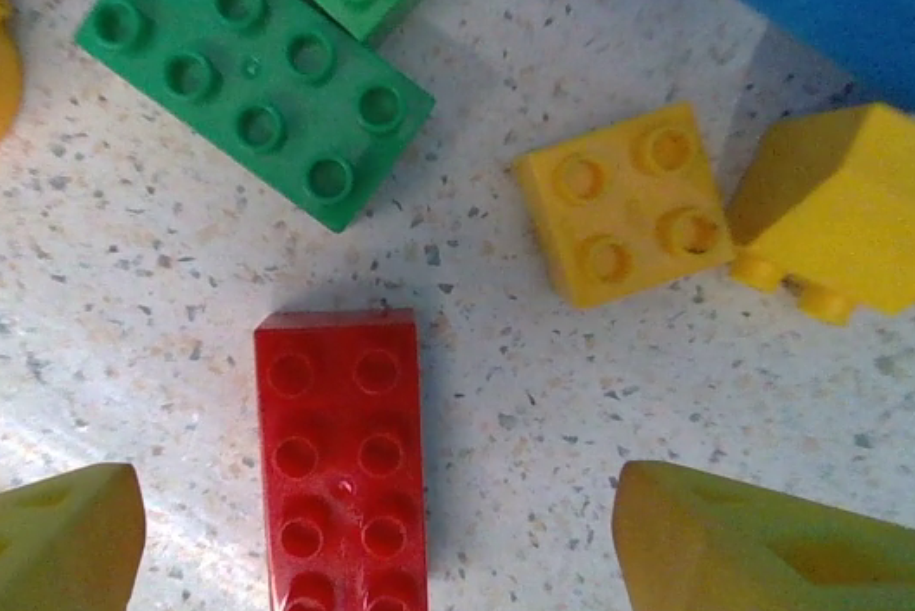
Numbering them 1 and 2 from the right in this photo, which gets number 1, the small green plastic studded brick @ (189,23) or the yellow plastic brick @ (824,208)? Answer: the yellow plastic brick
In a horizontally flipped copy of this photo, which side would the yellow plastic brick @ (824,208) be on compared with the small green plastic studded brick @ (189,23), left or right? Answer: left
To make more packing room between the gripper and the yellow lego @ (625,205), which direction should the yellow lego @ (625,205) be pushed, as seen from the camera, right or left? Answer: right
